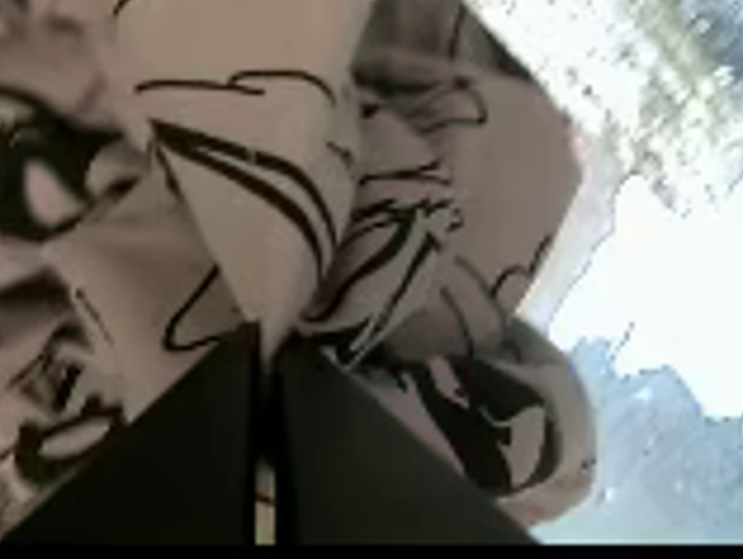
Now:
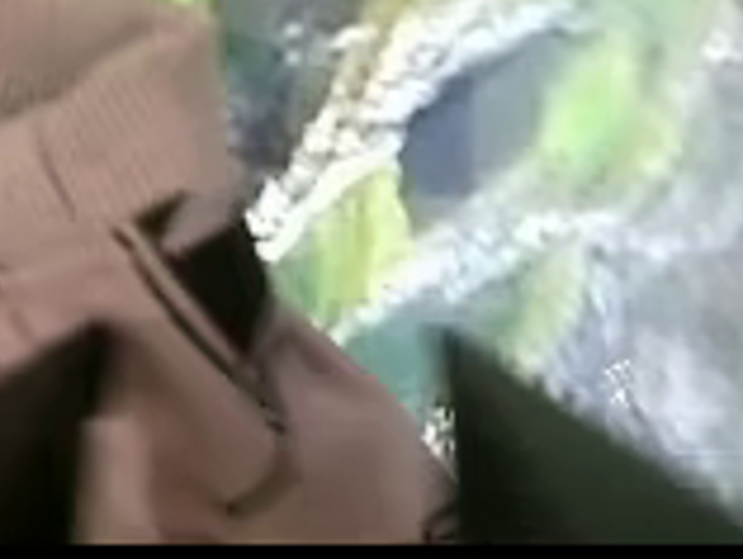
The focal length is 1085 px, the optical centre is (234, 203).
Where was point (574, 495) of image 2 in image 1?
on the gripper
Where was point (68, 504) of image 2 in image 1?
on the gripper
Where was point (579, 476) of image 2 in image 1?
on the gripper
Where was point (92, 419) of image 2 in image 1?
on the gripper
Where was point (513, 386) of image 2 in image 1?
on the gripper
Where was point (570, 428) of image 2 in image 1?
on the gripper
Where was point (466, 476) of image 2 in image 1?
on the gripper
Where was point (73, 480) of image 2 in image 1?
on the gripper
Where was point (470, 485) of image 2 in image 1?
on the gripper
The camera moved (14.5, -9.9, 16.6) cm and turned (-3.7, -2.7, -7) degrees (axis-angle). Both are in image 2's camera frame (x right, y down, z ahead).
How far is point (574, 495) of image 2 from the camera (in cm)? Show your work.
Same point in image 1: it moves with the camera, so can't triangulate
Estimated depth ~ 10.9 cm
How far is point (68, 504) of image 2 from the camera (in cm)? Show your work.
Same point in image 1: it moves with the camera, so can't triangulate
Estimated depth ~ 14.2 cm
